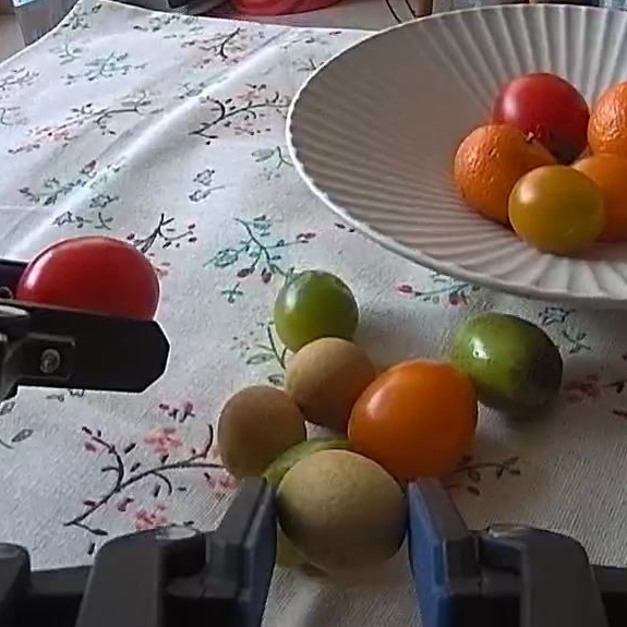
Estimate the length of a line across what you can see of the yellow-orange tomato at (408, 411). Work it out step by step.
Physical size: about 3.1 cm
Opposite edges: (369, 384), (467, 453)
Size in pixels = sqrt((467 - 369)^2 + (453 - 384)^2) = 120 px
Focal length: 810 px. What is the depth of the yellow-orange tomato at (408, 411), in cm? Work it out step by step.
Distance = focal length * physical size / size in pixels = 810 * 3.1 / 120 = 20.9 cm
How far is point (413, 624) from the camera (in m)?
0.180
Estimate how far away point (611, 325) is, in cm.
24.5
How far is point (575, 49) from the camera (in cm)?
34.3
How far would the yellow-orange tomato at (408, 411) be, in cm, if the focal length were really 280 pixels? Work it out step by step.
Distance = focal length * physical size / size in pixels = 280 * 3.1 / 120 = 7.2 cm
